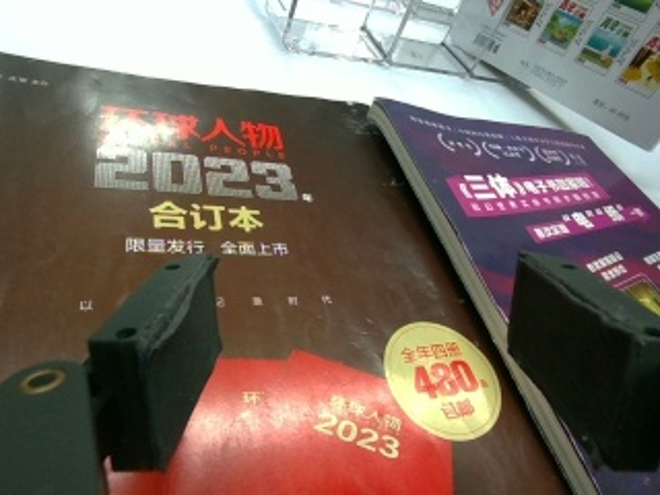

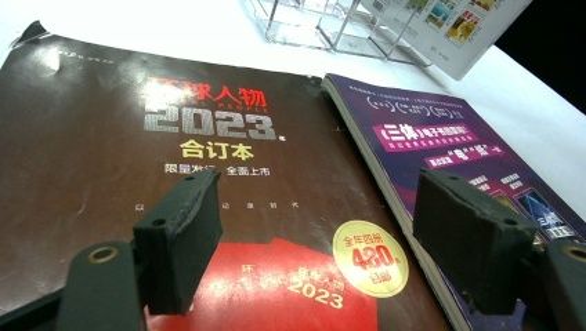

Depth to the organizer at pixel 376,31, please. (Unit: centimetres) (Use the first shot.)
34.7 cm.
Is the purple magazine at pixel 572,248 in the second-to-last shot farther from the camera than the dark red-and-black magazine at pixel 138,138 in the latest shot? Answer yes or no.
Yes.
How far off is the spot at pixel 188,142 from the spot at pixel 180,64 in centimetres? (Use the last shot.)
7.8 cm.
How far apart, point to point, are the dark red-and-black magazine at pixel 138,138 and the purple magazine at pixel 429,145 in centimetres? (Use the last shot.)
20.5 cm.
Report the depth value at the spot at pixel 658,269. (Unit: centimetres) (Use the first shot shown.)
23.3 cm.
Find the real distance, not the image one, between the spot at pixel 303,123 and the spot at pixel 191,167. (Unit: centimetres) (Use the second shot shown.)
9.1 cm.
